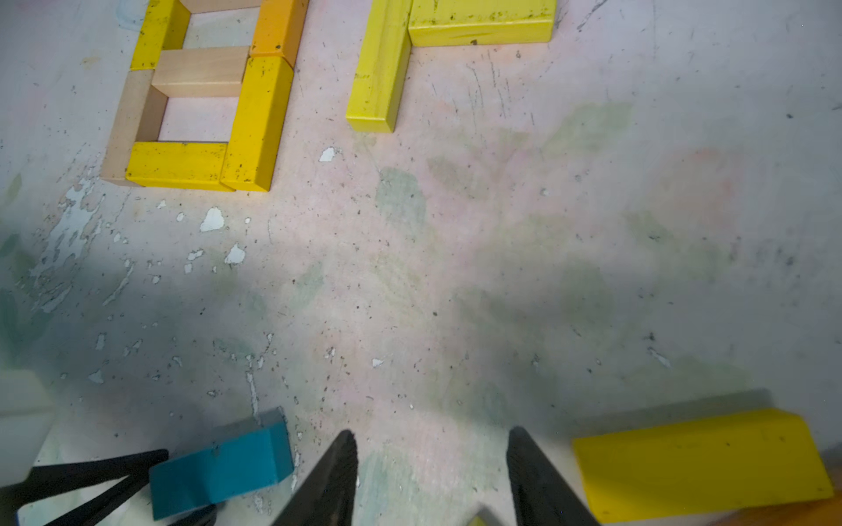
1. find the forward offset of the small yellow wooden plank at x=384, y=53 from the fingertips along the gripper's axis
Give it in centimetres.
17.1 cm
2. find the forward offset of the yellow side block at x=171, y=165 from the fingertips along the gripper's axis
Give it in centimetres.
16.9 cm
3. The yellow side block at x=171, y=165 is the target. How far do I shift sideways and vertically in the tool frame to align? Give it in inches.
7.6 in to the left; 2.2 in up
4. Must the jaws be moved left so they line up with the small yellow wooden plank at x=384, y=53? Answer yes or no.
yes
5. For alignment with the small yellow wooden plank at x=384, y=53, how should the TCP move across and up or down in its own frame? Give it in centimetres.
2.8 cm to the left; 12.1 cm up
